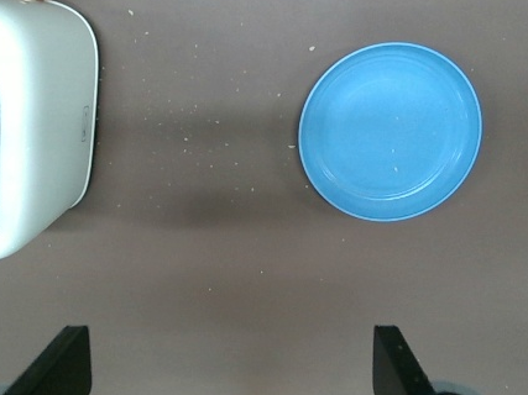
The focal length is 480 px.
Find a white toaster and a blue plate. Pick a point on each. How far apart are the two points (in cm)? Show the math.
White toaster: at (8, 57), depth ≈ 36.3 cm
Blue plate: at (390, 131), depth ≈ 53.4 cm
Offset in the image plane ≈ 33.9 cm
Depth offset = 53.4 - 36.3 = 17.1 cm
Total distance = sqrt(offset in the image plane^2 + depth offset^2) = sqrt(33.9^2 + 17.1^2) = 38.0 cm
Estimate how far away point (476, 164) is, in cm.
55.1
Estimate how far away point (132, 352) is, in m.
0.62
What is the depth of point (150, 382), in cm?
63.0
